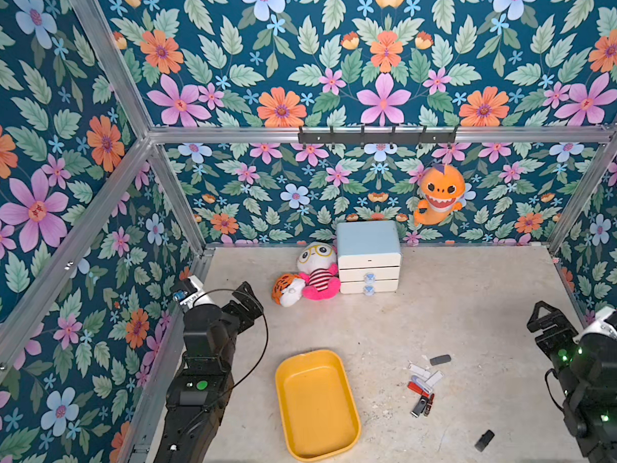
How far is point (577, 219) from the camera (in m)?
1.148
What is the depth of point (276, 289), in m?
1.058
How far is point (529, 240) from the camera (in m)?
1.260
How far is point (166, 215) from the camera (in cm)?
109.0
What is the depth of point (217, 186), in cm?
109.1
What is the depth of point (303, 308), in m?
1.070
